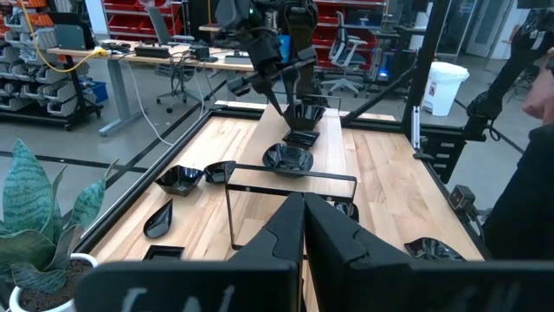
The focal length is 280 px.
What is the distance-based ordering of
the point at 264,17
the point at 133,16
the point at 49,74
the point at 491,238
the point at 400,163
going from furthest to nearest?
1. the point at 133,16
2. the point at 49,74
3. the point at 400,163
4. the point at 491,238
5. the point at 264,17

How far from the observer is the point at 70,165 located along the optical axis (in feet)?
7.22

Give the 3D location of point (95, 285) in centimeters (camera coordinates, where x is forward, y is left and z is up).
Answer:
(3.5, 2.3, -1.6)

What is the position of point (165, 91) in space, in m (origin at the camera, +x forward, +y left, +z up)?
(3.655, 1.486, 0.881)

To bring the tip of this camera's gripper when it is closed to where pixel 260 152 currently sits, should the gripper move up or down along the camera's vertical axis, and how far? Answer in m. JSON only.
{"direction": "up", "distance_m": 0.030}

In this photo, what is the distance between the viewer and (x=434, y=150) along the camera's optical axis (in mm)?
1028

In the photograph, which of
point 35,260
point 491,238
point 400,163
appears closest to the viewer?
point 35,260

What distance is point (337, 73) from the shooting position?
4007 mm

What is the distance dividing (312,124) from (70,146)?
2.66 m

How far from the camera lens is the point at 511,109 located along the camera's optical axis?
12.672ft

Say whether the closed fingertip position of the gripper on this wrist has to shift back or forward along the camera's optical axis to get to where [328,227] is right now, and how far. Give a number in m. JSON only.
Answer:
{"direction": "back", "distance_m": 0.034}

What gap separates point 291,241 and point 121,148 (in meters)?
2.79

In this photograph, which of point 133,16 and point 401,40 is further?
point 133,16

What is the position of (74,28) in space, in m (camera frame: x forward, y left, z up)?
(2.239, 1.651, 1.054)

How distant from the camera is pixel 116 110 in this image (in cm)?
314.7

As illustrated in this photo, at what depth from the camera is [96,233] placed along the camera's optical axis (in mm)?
510

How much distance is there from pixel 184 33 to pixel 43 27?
240.5cm

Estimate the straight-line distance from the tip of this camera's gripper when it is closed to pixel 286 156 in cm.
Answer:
36.4

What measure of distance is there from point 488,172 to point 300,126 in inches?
101.75

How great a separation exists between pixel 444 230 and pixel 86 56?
2780 mm

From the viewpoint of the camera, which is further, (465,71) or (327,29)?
(327,29)

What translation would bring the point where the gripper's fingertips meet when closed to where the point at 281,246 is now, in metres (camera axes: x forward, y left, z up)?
(-0.045, 0.010, -0.001)

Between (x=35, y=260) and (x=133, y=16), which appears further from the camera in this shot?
(x=133, y=16)

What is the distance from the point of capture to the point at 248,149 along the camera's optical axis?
1.790 ft

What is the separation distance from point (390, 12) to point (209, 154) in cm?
379.7

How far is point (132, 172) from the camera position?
217.0cm

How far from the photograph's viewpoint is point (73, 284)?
1.185 feet
